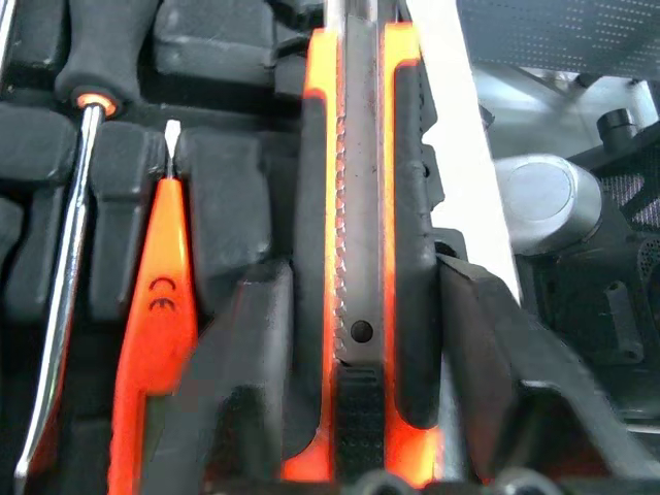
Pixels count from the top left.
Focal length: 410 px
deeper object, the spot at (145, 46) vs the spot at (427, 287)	the spot at (145, 46)
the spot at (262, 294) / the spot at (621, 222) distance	37.1 cm
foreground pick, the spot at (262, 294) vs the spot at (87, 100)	the spot at (262, 294)
